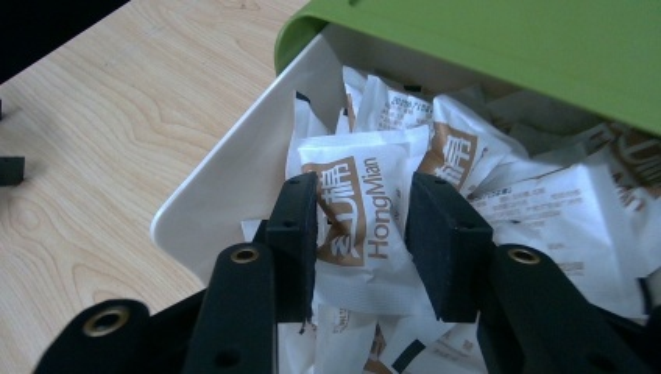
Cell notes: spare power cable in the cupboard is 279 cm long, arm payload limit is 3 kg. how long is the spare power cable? The spare power cable is 279 cm long.
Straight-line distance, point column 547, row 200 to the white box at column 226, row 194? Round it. 11 centimetres
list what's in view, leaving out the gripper A white box full of white and brown HongMian packets, a green lid over it, and some small black items at the left edge.
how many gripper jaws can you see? Two gripper jaws are visible.
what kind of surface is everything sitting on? It's a light wood-grain surface, like a tabletop.
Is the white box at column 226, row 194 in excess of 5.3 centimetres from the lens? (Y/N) Y
